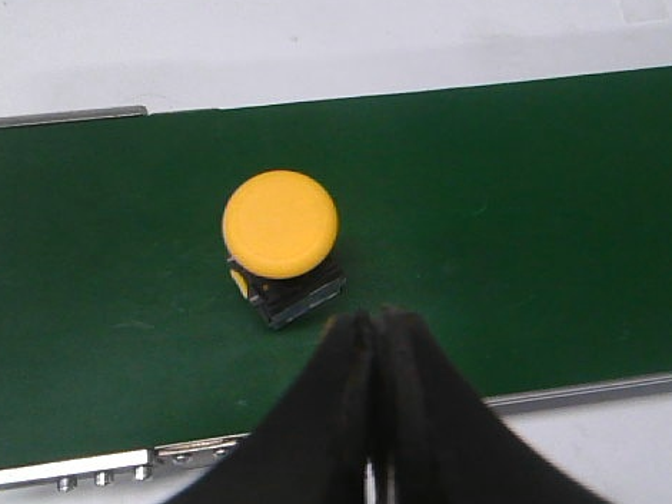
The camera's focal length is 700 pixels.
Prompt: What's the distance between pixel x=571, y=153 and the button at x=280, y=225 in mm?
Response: 156

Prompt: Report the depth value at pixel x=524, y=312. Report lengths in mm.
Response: 300

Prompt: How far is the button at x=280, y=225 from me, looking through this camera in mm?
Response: 248

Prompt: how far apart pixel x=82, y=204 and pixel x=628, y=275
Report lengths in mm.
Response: 242

